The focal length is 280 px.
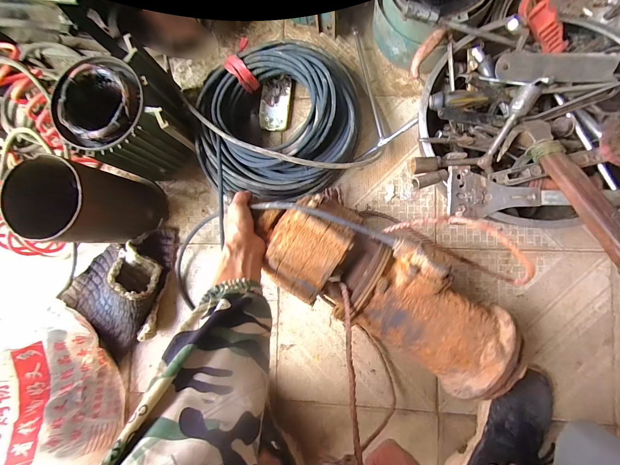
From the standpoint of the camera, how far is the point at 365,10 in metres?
0.547

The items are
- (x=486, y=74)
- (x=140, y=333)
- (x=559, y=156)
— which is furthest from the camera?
(x=140, y=333)

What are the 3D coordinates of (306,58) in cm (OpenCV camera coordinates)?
(-0.6, -30.0, 48.1)

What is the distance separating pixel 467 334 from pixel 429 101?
34.6 cm

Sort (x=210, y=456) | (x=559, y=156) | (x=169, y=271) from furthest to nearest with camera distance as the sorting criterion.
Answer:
(x=169, y=271), (x=559, y=156), (x=210, y=456)

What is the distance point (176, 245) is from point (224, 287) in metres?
0.292

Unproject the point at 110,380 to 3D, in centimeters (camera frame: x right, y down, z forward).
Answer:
(-39.2, 29.2, 54.9)

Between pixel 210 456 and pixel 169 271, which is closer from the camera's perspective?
pixel 210 456

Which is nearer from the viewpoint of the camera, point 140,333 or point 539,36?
point 539,36

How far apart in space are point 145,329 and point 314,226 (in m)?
0.400

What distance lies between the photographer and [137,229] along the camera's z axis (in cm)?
54.3

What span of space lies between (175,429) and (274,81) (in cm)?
56.0

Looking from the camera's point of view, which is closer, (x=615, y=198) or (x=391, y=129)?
(x=615, y=198)

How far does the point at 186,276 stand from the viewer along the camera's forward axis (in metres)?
0.582

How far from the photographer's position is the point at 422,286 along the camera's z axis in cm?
39.3

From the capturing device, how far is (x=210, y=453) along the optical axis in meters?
0.208

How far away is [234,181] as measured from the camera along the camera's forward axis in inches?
20.91

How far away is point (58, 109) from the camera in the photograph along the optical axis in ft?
1.393

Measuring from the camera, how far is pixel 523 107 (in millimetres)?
371

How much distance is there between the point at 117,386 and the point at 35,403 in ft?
0.390

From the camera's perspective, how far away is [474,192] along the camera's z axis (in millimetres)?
388

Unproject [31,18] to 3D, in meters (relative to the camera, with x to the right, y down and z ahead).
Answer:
(-0.490, -0.376, 0.490)

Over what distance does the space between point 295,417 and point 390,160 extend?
21.53 inches
